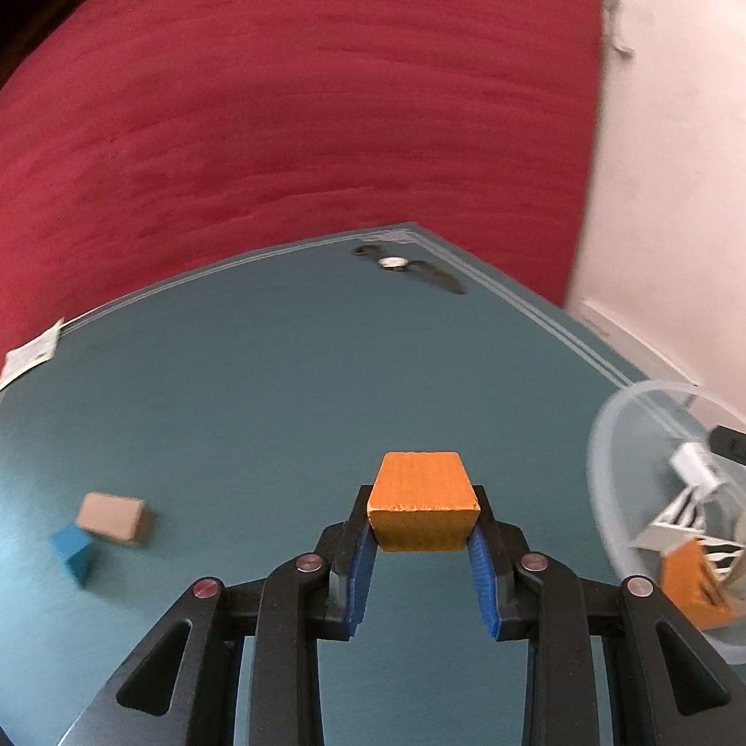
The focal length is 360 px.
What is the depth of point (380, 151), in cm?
47.5
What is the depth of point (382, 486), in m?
0.104
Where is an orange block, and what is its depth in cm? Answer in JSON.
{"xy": [422, 506], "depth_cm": 9.3}
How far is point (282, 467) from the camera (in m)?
0.206
